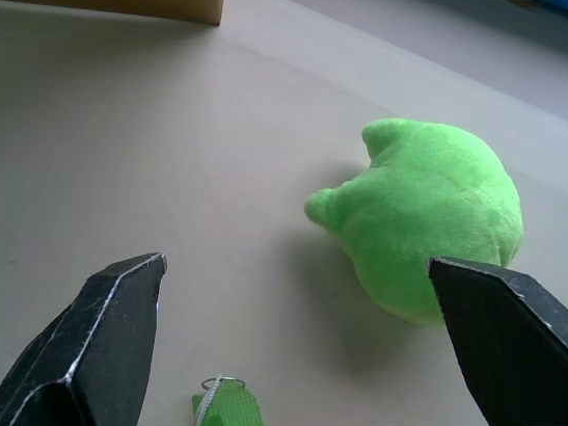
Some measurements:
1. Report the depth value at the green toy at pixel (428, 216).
Around 7 inches.
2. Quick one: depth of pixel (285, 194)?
9 inches or so.
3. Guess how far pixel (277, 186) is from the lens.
It's 9 inches away.
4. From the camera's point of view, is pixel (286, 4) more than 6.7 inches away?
yes
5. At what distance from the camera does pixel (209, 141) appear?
I'd say 9 inches.
